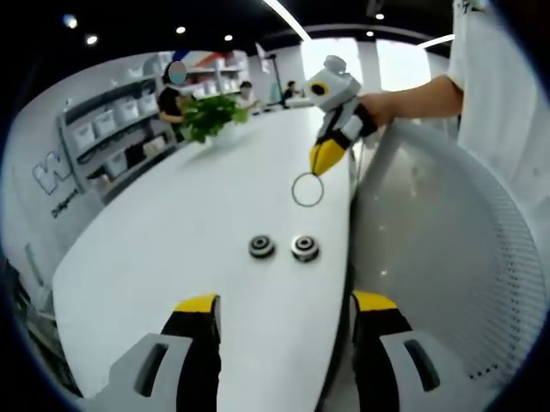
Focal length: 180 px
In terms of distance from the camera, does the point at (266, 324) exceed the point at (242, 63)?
Nope.
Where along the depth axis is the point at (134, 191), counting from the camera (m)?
About 0.720m.
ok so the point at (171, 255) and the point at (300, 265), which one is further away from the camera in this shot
The point at (171, 255).
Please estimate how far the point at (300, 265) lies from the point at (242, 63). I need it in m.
About 4.898m.
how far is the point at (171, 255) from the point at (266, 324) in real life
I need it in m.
About 0.249m.
